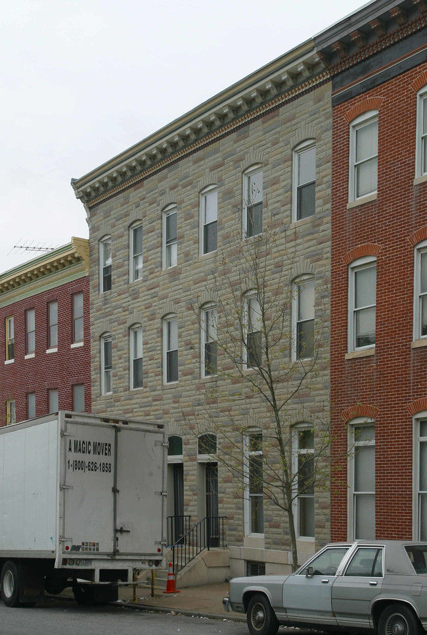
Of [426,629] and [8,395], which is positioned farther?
[8,395]

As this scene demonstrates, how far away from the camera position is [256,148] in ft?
76.4

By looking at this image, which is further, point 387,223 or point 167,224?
point 167,224

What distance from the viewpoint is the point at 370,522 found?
748 inches

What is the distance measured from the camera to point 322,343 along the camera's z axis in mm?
20484

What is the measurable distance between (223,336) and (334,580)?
1171 cm

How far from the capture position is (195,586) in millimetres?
22094

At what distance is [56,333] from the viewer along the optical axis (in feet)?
110

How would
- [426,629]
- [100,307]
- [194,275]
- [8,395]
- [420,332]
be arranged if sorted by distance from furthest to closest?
1. [8,395]
2. [100,307]
3. [194,275]
4. [420,332]
5. [426,629]

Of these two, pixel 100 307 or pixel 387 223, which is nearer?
pixel 387 223

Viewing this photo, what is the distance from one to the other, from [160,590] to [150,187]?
1225 cm

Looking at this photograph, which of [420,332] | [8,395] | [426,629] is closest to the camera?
[426,629]

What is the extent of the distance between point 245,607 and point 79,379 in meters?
18.0

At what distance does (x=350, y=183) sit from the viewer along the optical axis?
2030cm

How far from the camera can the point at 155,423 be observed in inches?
730

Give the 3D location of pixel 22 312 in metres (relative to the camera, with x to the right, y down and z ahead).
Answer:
(-7.67, -0.20, 36.06)

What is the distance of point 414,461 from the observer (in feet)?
59.0

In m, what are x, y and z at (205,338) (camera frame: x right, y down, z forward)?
(-0.21, 0.59, 25.00)

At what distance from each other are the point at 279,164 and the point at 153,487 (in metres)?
8.85

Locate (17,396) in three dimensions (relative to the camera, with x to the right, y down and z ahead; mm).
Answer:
(-7783, 3142, 35625)

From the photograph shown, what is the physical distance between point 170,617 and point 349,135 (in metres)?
11.1

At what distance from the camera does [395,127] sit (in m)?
19.1

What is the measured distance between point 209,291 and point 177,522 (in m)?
6.75
